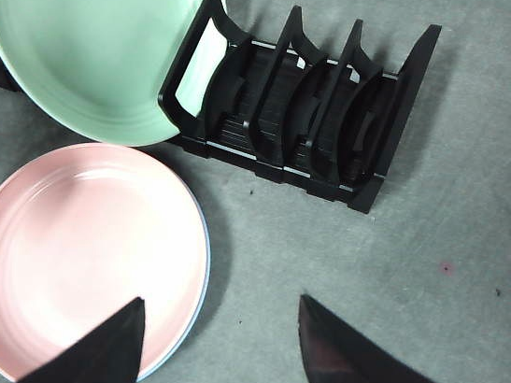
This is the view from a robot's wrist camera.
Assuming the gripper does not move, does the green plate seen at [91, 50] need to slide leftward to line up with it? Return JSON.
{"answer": false}

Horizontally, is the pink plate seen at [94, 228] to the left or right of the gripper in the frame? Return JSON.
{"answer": "left"}

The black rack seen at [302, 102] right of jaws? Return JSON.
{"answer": true}

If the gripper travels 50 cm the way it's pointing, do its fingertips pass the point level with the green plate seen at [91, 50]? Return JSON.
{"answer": true}

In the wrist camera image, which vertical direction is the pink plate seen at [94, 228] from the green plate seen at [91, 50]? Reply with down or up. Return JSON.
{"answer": "down"}

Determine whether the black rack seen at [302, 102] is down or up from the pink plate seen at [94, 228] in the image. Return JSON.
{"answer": "up"}

